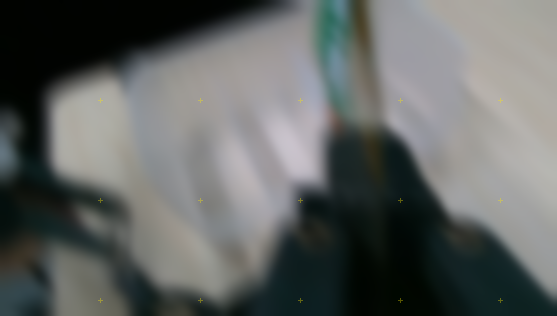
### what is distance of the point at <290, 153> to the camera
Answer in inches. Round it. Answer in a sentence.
Seen from the camera, the point at <290, 153> lies at a depth of 15 inches.

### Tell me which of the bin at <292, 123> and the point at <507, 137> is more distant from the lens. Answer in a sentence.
Of the bin at <292, 123> and the point at <507, 137>, the one with the larger depth is the bin at <292, 123>.

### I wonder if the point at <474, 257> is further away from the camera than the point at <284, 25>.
No.

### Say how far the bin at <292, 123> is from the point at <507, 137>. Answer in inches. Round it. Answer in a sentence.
Measured point to point, the bin at <292, 123> and the point at <507, 137> are 7 inches apart.

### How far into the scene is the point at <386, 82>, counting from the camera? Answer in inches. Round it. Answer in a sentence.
The point at <386, 82> has a depth from the camera of 17 inches.

